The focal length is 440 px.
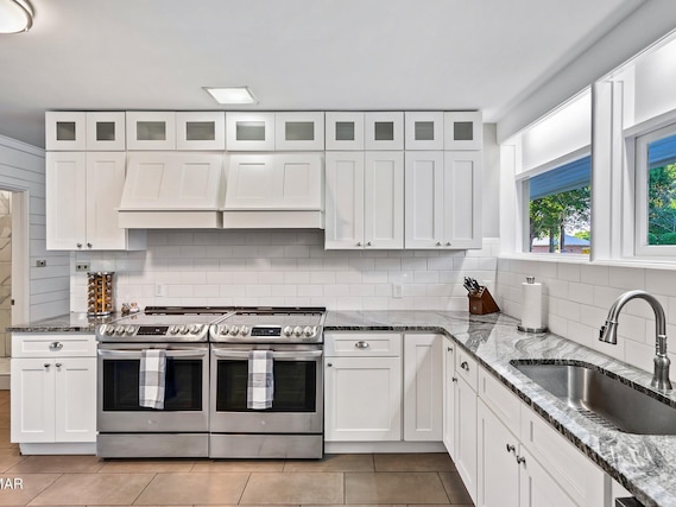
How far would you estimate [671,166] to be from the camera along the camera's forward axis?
6.38ft

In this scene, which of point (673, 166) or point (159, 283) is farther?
point (159, 283)

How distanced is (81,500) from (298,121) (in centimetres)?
280

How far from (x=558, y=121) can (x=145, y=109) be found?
2.95m

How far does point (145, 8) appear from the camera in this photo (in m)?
1.95

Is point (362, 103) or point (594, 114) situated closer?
point (594, 114)

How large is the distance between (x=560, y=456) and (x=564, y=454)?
1.5 inches

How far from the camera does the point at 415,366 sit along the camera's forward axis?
2.95 m

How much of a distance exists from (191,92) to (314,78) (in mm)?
864

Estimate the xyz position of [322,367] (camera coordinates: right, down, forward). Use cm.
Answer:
(-10, 77, 293)

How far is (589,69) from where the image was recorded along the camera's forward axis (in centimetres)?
226

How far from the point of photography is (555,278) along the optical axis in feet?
8.51

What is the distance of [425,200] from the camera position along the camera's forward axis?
3286 millimetres

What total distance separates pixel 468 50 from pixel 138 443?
10.4 feet

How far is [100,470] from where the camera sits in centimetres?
286

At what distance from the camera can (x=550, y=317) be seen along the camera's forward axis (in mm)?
2630

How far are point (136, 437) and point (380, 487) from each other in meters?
1.65

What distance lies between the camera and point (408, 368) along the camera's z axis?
295 centimetres

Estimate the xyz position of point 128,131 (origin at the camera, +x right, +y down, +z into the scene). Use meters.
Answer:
(-1.58, -0.92, 3.33)

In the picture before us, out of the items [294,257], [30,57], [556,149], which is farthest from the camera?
[294,257]

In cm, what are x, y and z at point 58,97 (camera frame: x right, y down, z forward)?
(-193, -108, 307)

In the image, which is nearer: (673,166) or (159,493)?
(673,166)

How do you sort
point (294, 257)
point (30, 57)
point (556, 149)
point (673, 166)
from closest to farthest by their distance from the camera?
point (673, 166)
point (30, 57)
point (556, 149)
point (294, 257)
